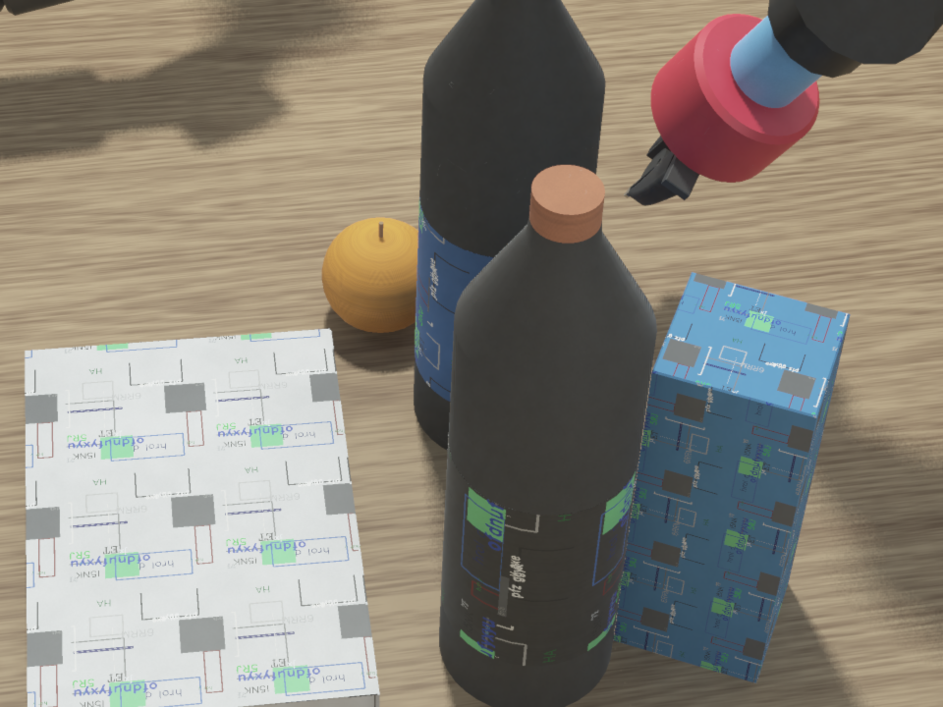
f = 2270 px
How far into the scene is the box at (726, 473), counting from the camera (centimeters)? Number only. 103.9
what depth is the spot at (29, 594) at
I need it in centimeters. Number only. 113.4
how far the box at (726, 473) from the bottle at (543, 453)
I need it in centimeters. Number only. 10.4
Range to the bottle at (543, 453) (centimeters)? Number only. 98.0
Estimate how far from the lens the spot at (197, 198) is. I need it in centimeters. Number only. 136.8
